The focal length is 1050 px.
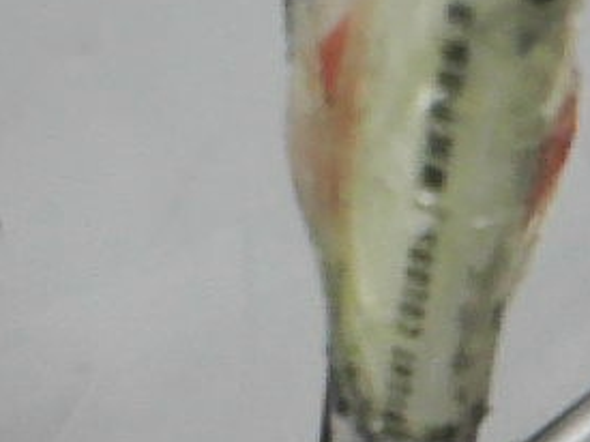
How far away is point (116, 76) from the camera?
0.548 feet

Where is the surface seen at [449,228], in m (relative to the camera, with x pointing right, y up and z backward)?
(0.011, -0.001, -0.075)

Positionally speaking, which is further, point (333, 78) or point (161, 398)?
point (161, 398)

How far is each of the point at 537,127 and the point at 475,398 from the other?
0.078 feet

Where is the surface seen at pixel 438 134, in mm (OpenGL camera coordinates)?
(10, 6, -73)

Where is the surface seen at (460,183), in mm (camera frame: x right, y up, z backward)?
(12, 3, -74)

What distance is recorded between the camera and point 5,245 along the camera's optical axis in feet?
0.526

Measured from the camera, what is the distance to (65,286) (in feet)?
0.553

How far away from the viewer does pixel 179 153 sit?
7.02 inches

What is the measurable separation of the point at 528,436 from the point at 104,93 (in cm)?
16.3

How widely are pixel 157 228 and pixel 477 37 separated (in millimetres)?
115

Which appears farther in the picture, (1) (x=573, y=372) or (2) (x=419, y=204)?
(1) (x=573, y=372)

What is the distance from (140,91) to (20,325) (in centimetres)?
4.1

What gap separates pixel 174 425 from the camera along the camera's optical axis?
191mm

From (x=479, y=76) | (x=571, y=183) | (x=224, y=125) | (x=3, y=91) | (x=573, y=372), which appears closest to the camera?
(x=479, y=76)

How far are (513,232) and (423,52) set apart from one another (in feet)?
0.050

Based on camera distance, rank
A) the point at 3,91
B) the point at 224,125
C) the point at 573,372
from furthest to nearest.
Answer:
the point at 573,372, the point at 224,125, the point at 3,91

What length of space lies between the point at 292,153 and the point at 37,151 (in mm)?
83

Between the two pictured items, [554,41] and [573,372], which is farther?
[573,372]

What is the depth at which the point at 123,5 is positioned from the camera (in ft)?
0.542

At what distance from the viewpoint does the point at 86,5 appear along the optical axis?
0.161 metres

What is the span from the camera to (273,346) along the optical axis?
0.204 m

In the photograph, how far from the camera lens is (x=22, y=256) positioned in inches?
6.40
